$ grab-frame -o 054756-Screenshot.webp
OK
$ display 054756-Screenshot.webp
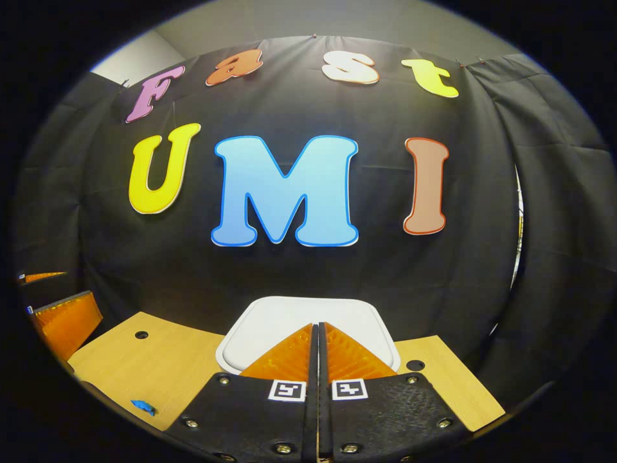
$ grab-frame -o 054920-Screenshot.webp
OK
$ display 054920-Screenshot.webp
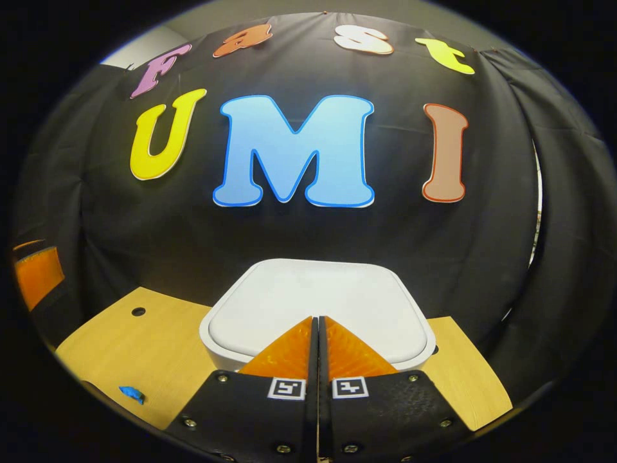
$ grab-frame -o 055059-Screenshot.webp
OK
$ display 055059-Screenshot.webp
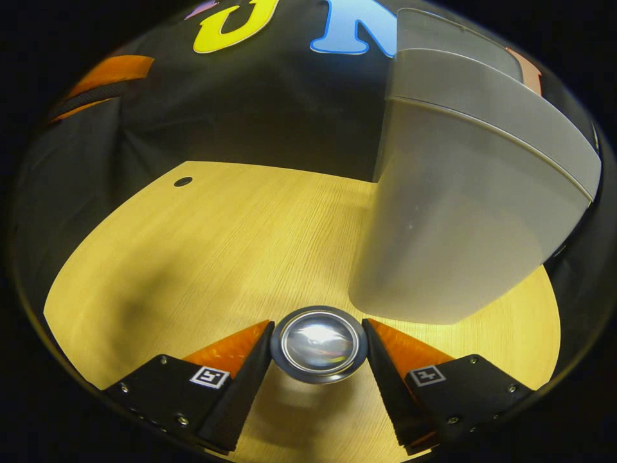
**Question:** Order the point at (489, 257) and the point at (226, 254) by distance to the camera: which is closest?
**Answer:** the point at (489, 257)

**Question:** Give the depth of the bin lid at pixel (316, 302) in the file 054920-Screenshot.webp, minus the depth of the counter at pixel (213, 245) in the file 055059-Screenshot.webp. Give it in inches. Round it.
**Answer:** -4 inches

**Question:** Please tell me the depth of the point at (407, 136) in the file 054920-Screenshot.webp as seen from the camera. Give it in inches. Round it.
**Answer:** approx. 15 inches

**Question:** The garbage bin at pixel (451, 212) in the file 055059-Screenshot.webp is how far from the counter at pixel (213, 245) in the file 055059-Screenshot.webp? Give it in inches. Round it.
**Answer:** approx. 13 inches

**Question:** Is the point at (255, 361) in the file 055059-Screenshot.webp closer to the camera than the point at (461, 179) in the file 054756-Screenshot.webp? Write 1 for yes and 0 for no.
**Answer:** 1

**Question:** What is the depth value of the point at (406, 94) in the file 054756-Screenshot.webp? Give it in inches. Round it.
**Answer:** approx. 18 inches

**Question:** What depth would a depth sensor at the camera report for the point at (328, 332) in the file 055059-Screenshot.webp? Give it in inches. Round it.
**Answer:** approx. 4 inches

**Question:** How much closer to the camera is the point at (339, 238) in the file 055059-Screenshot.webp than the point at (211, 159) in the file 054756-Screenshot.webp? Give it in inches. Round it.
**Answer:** 5 inches

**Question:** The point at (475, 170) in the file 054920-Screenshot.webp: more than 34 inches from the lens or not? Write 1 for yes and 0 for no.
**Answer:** 0

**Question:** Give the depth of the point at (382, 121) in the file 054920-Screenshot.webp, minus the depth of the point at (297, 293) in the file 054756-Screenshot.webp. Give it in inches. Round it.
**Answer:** -5 inches

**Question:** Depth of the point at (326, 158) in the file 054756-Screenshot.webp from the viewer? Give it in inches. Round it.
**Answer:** approx. 18 inches

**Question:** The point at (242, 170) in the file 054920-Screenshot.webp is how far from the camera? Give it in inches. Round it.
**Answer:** approx. 16 inches

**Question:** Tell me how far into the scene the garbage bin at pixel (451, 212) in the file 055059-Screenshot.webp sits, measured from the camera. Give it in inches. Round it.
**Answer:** approx. 4 inches

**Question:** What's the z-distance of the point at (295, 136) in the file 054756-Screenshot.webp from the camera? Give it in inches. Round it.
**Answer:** approx. 18 inches

